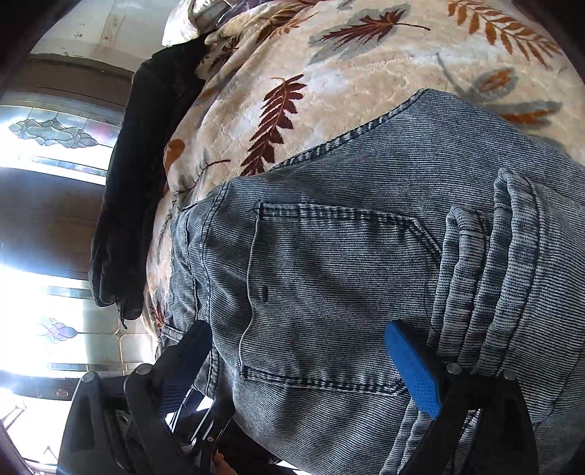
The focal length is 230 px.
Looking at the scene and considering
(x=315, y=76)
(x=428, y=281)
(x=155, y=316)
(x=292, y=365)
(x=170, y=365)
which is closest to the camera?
(x=170, y=365)

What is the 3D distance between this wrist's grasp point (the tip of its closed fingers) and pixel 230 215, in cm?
8.6

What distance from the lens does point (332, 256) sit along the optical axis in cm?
11.9

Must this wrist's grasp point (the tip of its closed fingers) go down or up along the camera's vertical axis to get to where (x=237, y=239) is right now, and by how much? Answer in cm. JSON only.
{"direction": "up", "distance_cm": 4.8}

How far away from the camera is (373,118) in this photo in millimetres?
136

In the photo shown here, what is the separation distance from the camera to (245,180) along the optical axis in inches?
6.14

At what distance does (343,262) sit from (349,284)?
0.012 m

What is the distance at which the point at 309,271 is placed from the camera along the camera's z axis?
0.399 ft

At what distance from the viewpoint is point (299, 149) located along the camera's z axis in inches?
6.90

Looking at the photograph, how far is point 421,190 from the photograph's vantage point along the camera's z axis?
101mm

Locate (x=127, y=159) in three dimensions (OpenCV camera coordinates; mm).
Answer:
(-332, -193, 316)

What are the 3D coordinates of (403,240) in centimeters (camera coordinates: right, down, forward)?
(5.3, -0.9, 10.4)

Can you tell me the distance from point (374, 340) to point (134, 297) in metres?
0.454

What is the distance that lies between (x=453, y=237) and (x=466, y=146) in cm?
5.2

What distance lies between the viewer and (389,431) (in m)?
0.087

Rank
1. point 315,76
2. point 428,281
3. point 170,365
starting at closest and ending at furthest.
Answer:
1. point 170,365
2. point 428,281
3. point 315,76

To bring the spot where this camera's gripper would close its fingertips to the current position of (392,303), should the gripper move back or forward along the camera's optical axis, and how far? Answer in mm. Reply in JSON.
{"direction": "back", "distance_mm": 27}

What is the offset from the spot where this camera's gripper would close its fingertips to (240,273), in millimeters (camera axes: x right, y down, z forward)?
(-35, -27, 6)

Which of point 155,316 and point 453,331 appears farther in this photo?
point 155,316

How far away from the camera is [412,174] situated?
0.105 m

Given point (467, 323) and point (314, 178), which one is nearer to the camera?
point (467, 323)

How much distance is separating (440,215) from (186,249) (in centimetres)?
19.4

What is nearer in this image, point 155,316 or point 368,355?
point 368,355

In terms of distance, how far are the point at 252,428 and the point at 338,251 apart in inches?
5.32

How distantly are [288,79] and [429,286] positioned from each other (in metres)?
0.251

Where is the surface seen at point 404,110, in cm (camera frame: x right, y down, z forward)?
(6.7, -9.2, 10.7)

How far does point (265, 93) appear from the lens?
8.60 inches
